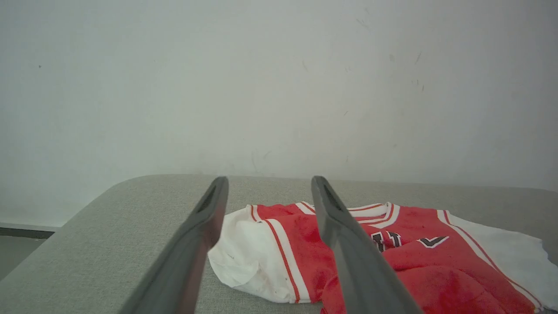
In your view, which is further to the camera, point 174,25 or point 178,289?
point 174,25

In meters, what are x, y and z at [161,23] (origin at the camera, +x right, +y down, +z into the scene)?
(-0.255, -0.281, 0.461)

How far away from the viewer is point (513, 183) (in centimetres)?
63.7

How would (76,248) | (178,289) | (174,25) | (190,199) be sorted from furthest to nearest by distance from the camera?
(174,25)
(190,199)
(76,248)
(178,289)

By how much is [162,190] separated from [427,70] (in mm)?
637

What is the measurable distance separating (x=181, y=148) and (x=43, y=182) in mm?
468

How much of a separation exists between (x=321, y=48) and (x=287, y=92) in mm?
123

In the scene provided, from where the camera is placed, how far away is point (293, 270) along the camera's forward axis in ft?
0.731

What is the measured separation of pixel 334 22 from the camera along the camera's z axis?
465 millimetres

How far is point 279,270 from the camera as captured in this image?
224mm

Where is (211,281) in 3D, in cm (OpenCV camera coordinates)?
(-7.0, 13.8, 22.6)

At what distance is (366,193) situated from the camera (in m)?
0.412

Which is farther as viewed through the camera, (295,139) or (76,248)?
(295,139)

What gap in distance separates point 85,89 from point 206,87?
0.303 meters

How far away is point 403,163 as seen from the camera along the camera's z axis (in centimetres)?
61.0

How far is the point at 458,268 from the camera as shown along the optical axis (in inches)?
7.76

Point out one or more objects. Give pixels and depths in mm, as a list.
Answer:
- pale wall [279,87]: 520 mm

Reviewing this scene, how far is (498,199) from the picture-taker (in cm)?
42.2
